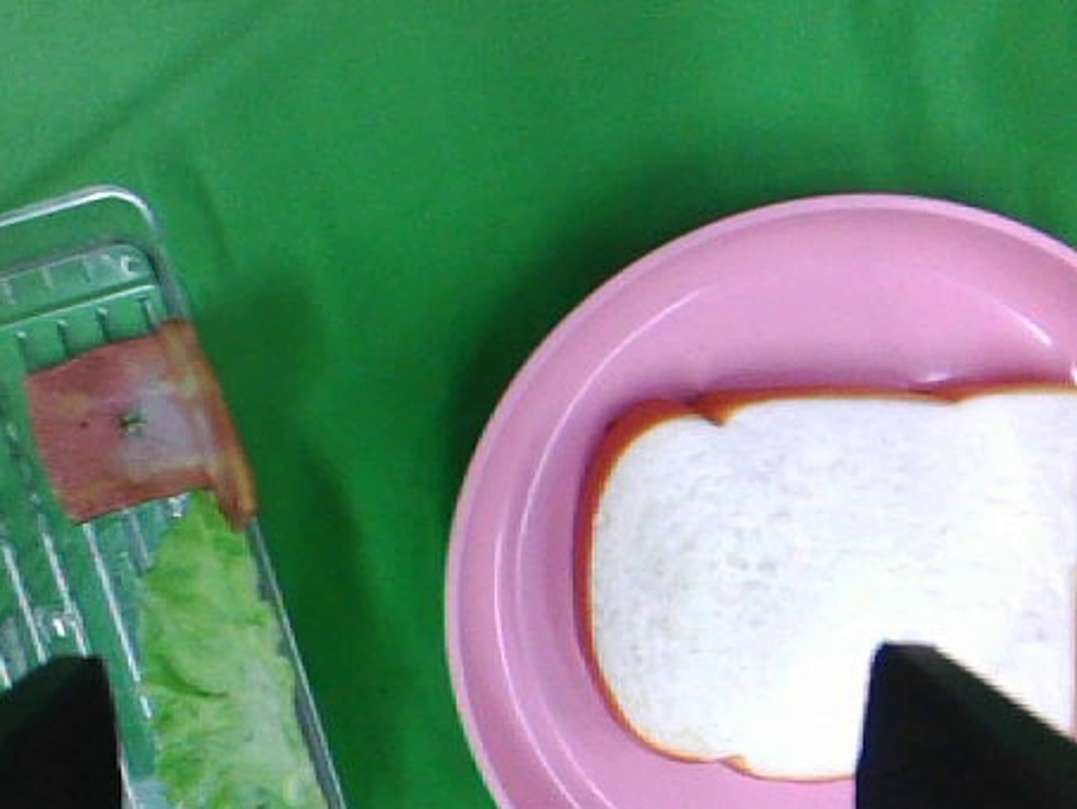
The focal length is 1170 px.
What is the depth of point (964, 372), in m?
0.313
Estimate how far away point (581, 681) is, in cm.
32.1
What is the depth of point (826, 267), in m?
0.307
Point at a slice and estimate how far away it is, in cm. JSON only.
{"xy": [771, 536], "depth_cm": 30.0}
